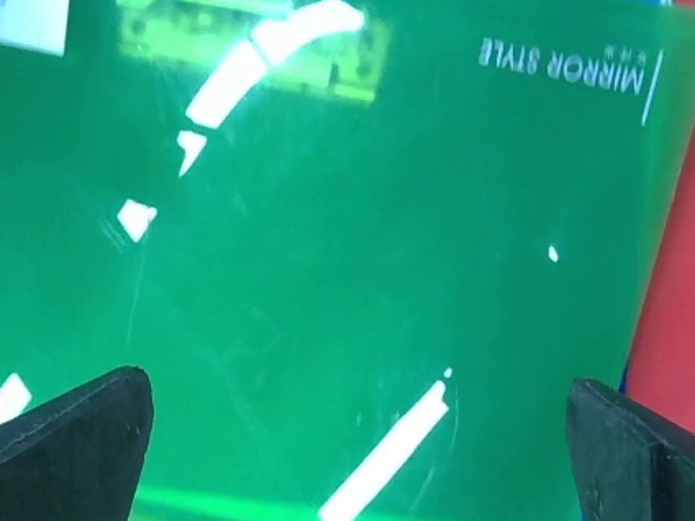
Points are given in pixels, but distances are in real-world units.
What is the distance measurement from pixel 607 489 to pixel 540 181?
0.137 metres

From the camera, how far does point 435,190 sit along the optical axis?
243mm

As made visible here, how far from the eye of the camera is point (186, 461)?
0.898 ft

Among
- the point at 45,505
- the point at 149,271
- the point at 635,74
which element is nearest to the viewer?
the point at 45,505

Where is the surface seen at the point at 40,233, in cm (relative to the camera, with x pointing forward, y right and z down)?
(28.1, -12.0, -1.0)

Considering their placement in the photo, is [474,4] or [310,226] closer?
[474,4]

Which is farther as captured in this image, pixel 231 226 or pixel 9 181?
pixel 9 181

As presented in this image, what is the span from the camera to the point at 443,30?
0.238 meters

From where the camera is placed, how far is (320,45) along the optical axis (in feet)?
0.814

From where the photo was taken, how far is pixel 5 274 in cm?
28.7

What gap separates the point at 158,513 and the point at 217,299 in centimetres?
9.1

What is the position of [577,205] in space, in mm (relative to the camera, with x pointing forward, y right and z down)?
(231, 77, -18)

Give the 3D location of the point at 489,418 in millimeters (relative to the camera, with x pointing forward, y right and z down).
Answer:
(244, 50, 56)

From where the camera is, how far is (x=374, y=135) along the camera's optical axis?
24.6 cm

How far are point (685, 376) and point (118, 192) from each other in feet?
0.711

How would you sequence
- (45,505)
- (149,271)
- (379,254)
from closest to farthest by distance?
(45,505) → (379,254) → (149,271)

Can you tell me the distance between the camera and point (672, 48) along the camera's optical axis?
22.1cm

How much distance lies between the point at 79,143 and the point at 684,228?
0.729 ft

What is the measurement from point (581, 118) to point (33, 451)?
0.191 metres

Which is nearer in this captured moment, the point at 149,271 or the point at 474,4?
the point at 474,4

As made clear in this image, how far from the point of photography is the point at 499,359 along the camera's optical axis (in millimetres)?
242

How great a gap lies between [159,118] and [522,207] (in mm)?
135

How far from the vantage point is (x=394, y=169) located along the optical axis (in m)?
0.246
